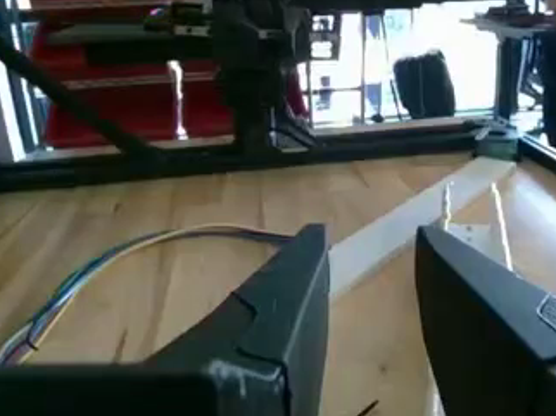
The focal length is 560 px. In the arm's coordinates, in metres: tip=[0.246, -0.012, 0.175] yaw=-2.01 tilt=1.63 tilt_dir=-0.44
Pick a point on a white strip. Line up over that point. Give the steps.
White strip: at (370, 247)
Spot straight below the gripper: below the image
Gap right in the image: about 0.022 m
Gap up in the image: about 0.352 m
Image right, in the arm's axes = (cos(yaw), sin(yaw)) = (cos(-2.01), sin(-2.01)) = (-0.425, -0.905)
Image up, in the arm's axes = (-sin(yaw), cos(yaw)) = (0.905, -0.425)
Move = gap right * image right + gap up * image up = 0.022 * (-0.425, -0.905) + 0.352 * (0.905, -0.425) = (0.309, -0.170) m
New position = tip + move = (0.246, -0.012) + (0.309, -0.170) = (0.555, -0.182) m
Distance to move = sqrt(0.309^2 + (-0.170)^2) = 0.353 m
Already lined up (within 0.02 m)? 0.353 >= 0.02, so no
